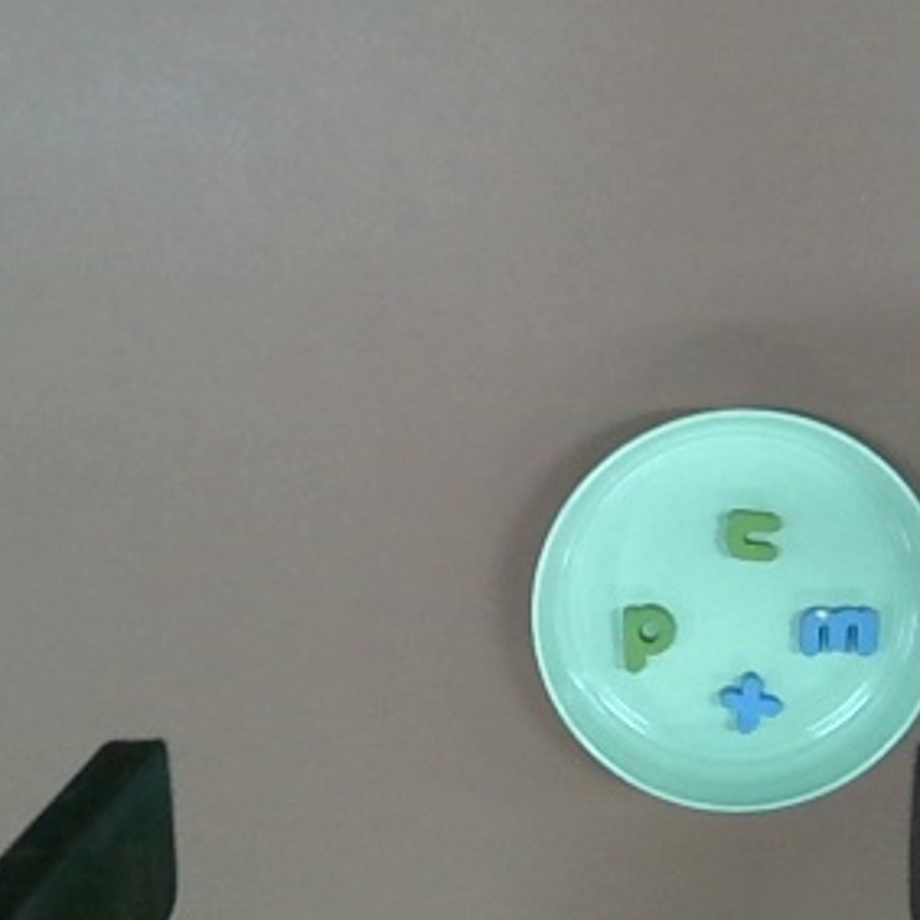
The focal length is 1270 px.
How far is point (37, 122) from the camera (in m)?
0.59
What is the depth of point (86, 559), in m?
0.62
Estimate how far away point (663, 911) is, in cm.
64.9
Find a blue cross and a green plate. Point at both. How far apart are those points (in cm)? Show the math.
Blue cross: pixel (751, 703), depth ≈ 62.2 cm
Green plate: pixel (745, 585), depth ≈ 62.3 cm
Offset in the image plane ≈ 5.8 cm
Depth offset = 62.3 - 62.2 = 0.1 cm
Straight-line distance = √(offset in the image plane² + depth offset²) = √(5.8² + 0.1²) = 5.8 cm
